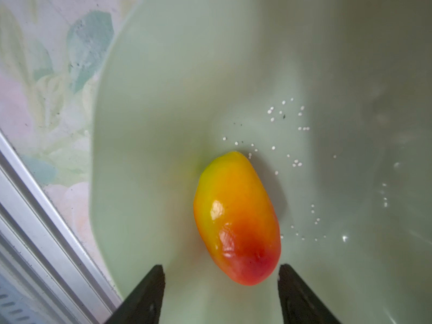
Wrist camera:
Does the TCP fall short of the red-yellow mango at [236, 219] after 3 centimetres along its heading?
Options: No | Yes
No
